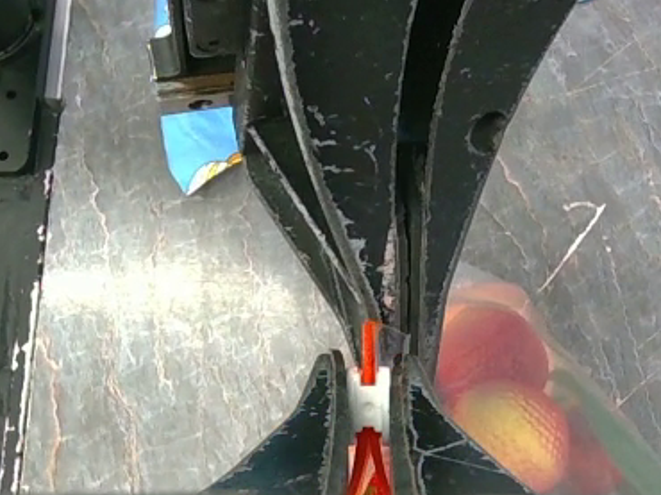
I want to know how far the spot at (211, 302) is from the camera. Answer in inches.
Depth: 15.9 in.
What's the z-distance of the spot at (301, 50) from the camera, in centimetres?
Looks like 10.3 cm.
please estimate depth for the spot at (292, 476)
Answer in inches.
3.3 in or so.
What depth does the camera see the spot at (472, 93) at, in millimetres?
Depth: 121 mm.
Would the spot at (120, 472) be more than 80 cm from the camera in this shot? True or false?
False.
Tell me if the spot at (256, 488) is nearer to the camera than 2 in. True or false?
False.
